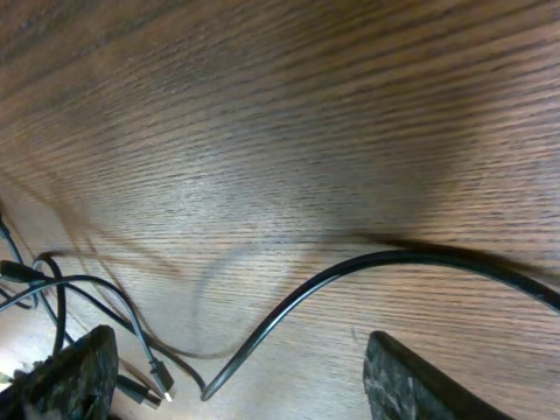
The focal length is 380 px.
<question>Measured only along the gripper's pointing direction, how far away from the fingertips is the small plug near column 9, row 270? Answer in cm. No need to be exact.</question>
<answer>9</answer>
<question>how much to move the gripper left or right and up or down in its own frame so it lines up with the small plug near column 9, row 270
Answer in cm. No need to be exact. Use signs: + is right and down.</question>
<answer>-12, 4</answer>
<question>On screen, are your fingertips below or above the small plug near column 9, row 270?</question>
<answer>below</answer>
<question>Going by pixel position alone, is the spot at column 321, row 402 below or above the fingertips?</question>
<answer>below</answer>
